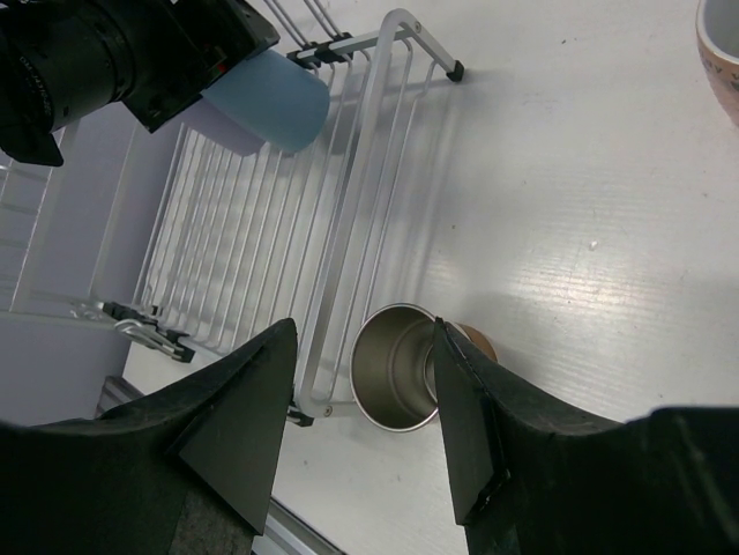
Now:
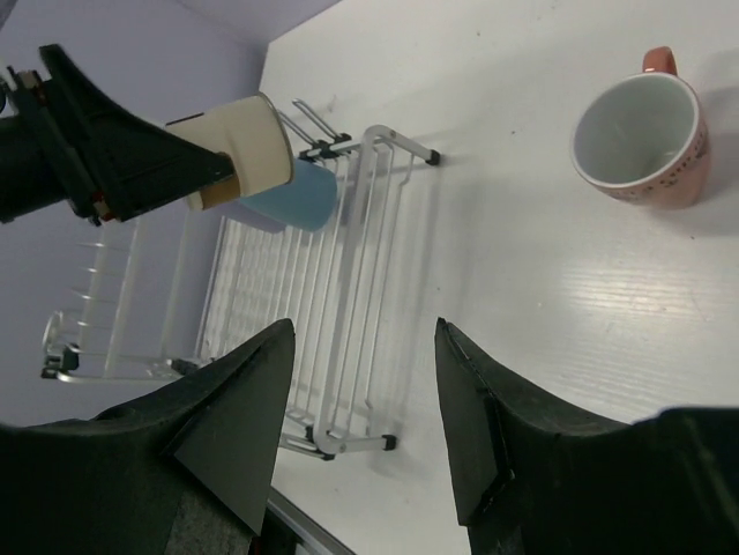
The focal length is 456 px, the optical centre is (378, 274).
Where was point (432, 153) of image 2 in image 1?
[456, 64]
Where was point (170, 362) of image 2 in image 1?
[102, 305]
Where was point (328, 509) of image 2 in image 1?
[295, 484]
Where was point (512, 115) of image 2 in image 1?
[563, 22]
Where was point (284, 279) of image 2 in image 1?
[253, 216]
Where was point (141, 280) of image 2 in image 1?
[72, 207]
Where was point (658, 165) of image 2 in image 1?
out of view
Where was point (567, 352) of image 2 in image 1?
[626, 302]
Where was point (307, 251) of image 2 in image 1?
[286, 183]
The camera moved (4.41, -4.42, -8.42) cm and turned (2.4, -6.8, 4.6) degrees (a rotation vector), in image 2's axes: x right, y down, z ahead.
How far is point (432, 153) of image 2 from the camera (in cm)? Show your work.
In image 1: (456, 64)
Lens distortion: small
Without the rotation = (456, 64) rotated by (-2.4, 6.8, -4.6) degrees = (494, 74)
Parallax in y = 74 - 153 = -79 px
Pixels from centre = 74 - 274 = -200 px
Depth = (focal length * move down - pixels from centre * move ahead) / parallax = (456 * (-4.42) - (-200) * (-8.42)) / (-79) = (-2015.52 - 1684) / (-79) = -3699.52 / (-79) = 46.8 cm
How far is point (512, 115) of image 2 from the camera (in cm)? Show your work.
In image 1: (563, 22)
Lens distortion: small
Without the rotation = (563, 22) rotated by (-2.4, 6.8, -4.6) degrees = (603, 17)
Parallax in y = 17 - 115 = -98 px
Pixels from centre = 17 - 274 = -257 px
Depth = (focal length * move down - pixels from centre * move ahead) / parallax = (456 * (-4.42) - (-257) * (-8.42)) / (-98) = (-2015.52 - 2163.94) / (-98) = -4179.46 / (-98) = 42.6 cm
